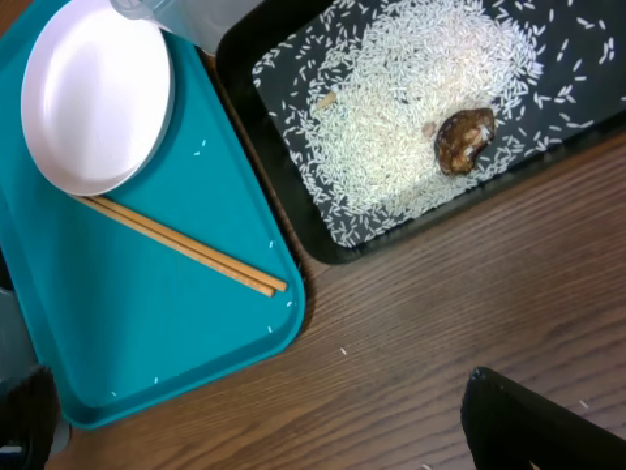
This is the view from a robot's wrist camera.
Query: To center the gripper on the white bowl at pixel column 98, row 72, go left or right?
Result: Easy: left.
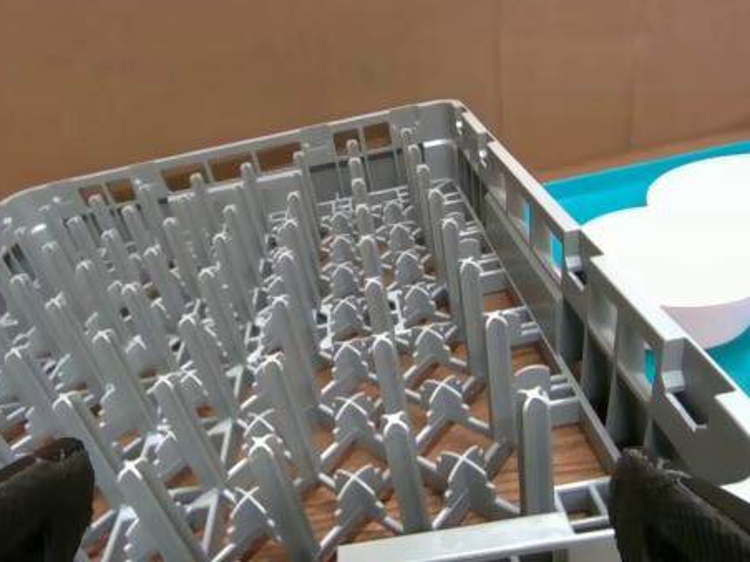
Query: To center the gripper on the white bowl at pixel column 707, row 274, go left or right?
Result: Easy: right.
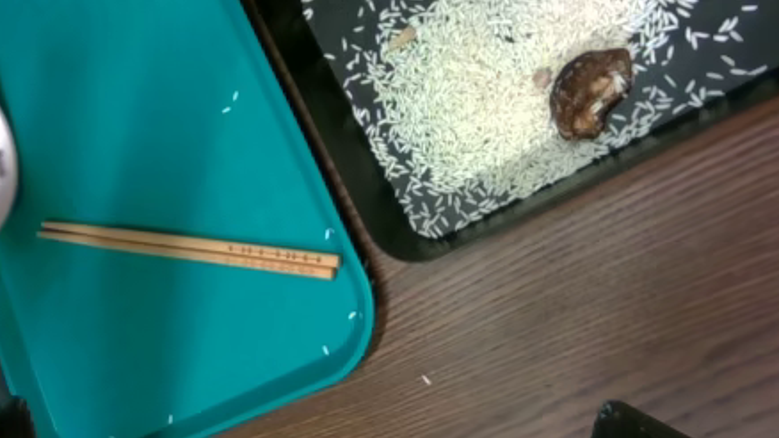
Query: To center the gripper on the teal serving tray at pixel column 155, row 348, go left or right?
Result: Easy: left.
